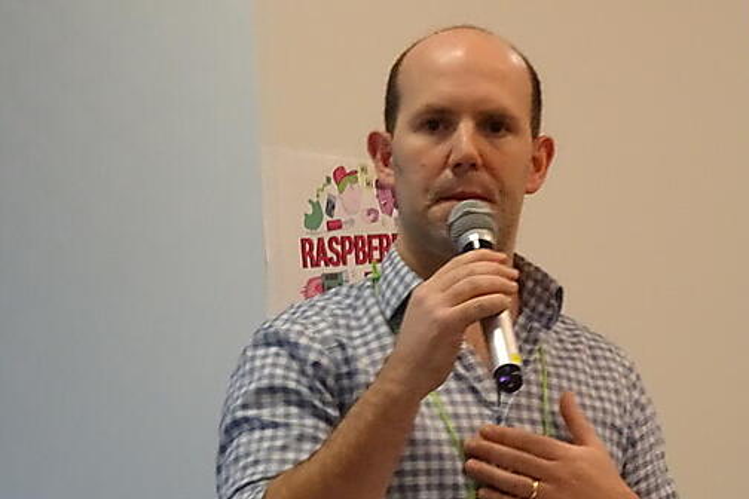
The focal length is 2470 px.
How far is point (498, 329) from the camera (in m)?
2.474
